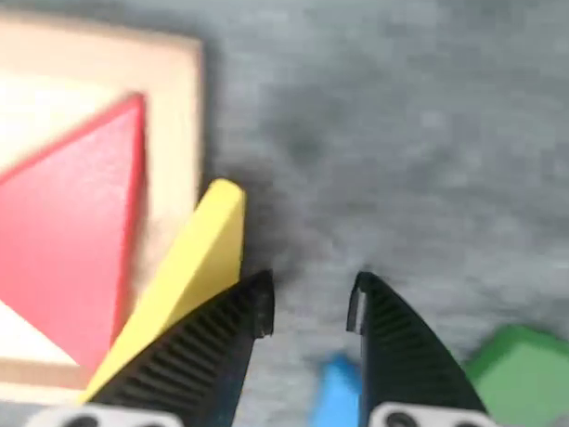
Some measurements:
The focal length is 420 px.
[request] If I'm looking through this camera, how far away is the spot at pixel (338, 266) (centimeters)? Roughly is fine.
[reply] 12
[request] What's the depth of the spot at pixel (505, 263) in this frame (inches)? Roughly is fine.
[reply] 4
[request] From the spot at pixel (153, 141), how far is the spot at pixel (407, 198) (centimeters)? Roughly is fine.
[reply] 6
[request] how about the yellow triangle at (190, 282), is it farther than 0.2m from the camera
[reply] no
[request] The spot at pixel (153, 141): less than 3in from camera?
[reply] no
